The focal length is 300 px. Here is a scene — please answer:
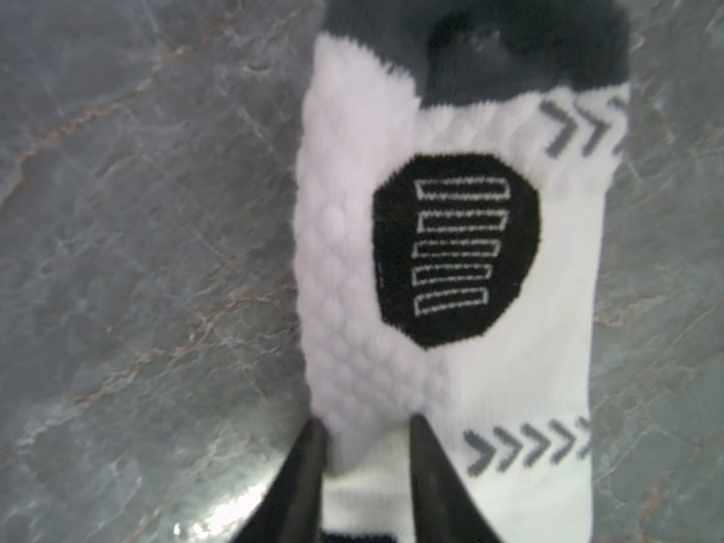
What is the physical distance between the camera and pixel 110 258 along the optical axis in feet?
0.29

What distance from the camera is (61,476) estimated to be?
0.315ft

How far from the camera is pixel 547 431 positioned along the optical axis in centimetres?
10.1

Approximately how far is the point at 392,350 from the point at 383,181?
47 millimetres

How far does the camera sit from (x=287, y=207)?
0.09 meters

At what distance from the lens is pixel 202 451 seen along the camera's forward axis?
3.85 inches

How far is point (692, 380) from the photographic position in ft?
0.34

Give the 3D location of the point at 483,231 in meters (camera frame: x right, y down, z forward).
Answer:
(0.035, -0.011, 0.088)

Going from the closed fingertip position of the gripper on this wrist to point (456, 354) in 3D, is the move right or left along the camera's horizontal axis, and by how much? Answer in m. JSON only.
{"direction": "right", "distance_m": 0.028}

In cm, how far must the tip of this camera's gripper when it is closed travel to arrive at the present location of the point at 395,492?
2.3

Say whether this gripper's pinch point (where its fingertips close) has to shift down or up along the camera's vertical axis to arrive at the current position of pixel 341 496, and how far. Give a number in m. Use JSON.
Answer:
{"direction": "down", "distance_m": 0.020}

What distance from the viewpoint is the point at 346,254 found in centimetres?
8.9

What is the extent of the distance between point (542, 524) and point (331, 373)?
87mm

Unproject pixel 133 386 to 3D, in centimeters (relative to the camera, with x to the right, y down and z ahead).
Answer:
(-6.9, 3.2, 9.4)

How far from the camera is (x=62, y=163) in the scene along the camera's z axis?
0.08m

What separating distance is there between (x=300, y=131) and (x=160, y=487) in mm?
112

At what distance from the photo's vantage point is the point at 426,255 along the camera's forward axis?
0.09 meters

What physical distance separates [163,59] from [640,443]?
0.19m

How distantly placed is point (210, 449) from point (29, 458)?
5.3 centimetres

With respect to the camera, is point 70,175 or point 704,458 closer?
point 70,175

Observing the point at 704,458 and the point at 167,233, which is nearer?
the point at 167,233

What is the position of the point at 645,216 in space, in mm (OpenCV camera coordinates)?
(89, -16, 95)

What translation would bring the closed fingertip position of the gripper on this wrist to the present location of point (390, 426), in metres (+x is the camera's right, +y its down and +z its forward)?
(0.008, -0.003, 0.001)

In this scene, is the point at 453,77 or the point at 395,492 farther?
the point at 395,492

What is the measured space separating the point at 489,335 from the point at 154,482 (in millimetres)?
114
